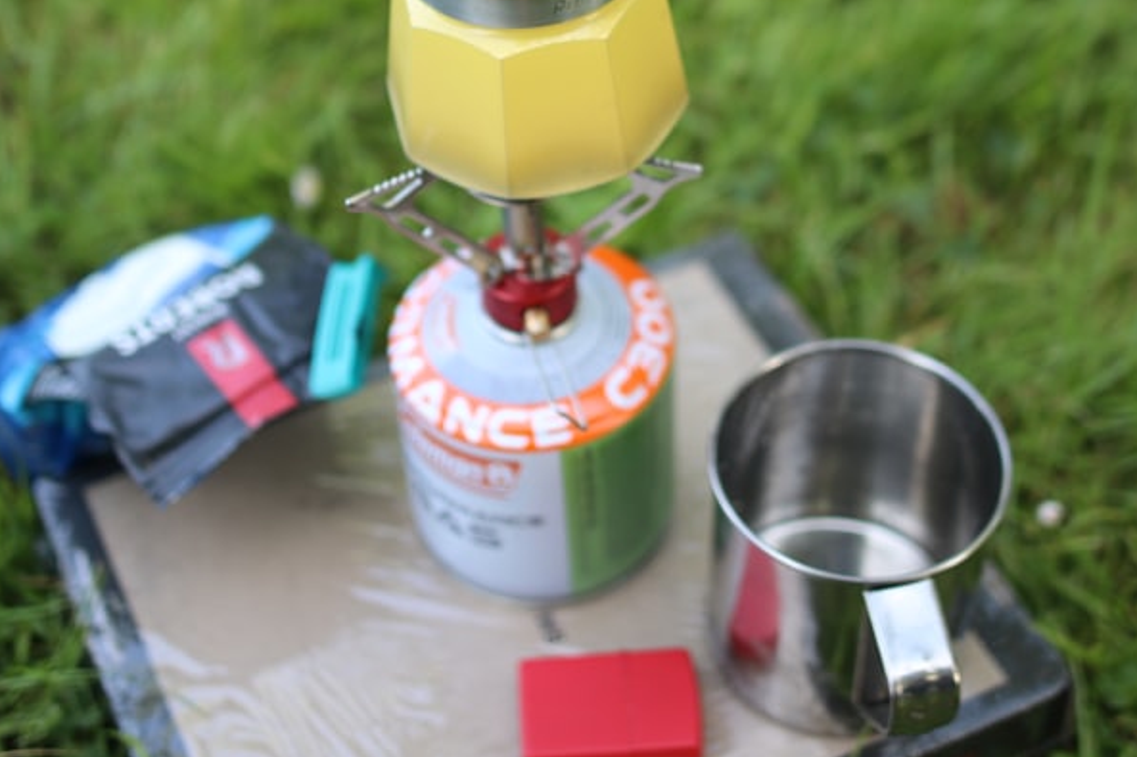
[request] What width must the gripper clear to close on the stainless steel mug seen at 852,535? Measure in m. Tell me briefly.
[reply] My estimate is 0.090 m.
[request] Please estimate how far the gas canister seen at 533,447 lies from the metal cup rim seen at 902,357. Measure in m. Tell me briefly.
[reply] It comes to 0.138 m.
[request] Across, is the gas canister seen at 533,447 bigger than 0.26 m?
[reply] No.
